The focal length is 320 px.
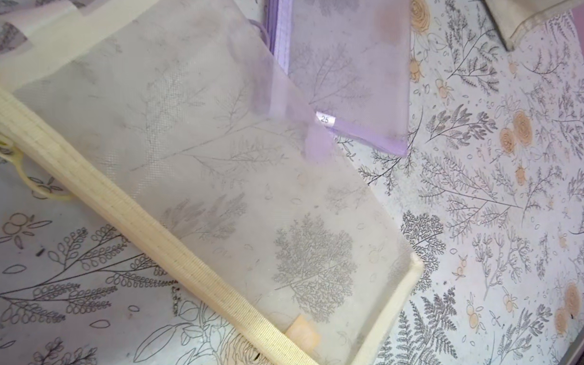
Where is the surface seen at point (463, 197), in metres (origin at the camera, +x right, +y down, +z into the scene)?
(0.154, 0.012, 0.265)

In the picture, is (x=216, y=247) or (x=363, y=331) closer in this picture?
(x=216, y=247)

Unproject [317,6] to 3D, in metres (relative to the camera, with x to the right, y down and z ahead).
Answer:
(0.020, -0.114, 0.236)

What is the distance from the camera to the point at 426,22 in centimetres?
28.4

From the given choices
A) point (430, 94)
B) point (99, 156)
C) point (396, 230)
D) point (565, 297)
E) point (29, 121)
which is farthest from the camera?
point (565, 297)

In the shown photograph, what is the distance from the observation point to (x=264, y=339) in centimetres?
16.1

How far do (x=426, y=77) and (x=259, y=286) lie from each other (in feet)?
0.707

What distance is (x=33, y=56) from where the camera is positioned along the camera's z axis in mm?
147

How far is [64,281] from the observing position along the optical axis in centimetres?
15.0

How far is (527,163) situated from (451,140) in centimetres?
12.8

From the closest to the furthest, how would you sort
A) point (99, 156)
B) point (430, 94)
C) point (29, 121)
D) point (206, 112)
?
point (29, 121) → point (99, 156) → point (206, 112) → point (430, 94)

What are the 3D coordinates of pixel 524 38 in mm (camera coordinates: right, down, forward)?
(280, -163, 359)

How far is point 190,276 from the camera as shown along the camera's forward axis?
0.491 feet

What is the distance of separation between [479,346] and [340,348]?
0.142m

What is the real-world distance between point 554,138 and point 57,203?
473 millimetres

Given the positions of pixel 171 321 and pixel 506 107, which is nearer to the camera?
pixel 171 321

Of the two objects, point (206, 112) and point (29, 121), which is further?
point (206, 112)

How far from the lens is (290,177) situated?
7.94 inches

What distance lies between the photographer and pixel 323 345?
0.189 meters

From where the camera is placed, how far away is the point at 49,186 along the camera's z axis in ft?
0.513

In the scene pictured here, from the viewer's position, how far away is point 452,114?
0.278m

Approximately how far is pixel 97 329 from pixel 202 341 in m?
0.044

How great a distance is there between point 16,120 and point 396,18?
25.1cm
